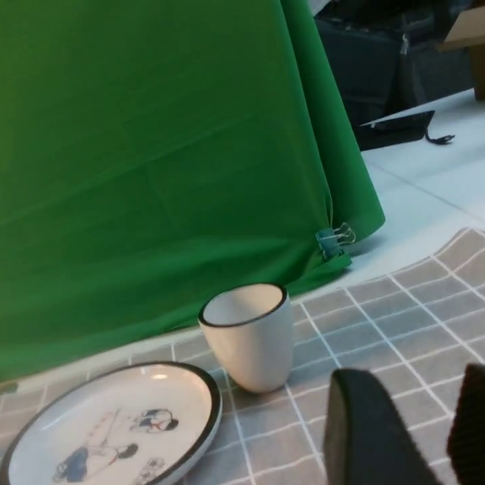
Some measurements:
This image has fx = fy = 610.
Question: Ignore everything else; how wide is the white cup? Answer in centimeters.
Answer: 6.9

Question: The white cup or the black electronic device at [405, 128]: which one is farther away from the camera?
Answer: black electronic device

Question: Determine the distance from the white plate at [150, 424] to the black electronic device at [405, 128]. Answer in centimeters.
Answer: 86.5

